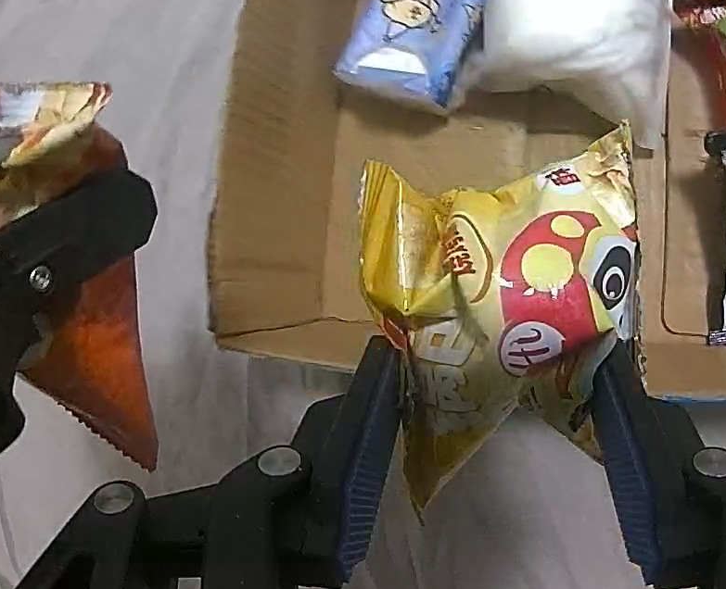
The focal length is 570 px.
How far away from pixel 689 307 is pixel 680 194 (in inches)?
2.48

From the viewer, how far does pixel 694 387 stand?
19.0 cm

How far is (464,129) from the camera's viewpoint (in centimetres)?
31.9

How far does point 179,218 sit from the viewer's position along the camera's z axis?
40.3cm

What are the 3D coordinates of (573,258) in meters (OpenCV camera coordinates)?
(0.038, -0.006, 0.100)

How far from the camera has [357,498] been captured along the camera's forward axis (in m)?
0.085

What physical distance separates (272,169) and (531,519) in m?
0.244

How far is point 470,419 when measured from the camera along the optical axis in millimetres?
112

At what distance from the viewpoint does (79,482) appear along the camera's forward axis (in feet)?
1.478

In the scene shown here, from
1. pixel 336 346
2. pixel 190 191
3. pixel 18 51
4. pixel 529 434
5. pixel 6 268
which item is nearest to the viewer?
pixel 6 268

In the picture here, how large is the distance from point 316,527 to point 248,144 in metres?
0.229

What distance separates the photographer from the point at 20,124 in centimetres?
9.8

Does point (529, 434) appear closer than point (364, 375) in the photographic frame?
No

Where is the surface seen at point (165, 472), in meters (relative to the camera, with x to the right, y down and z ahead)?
(-0.156, 0.139, 0.410)

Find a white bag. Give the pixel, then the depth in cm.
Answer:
(574, 23), 23.9 cm

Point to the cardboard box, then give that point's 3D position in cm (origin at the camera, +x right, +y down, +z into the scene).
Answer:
[259, 97], at (-5.6, -9.7, 27.7)

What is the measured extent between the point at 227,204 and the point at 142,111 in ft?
0.720

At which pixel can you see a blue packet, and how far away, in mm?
(416, 23), 294 mm

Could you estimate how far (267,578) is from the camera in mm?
65

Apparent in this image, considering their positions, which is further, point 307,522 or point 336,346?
point 336,346
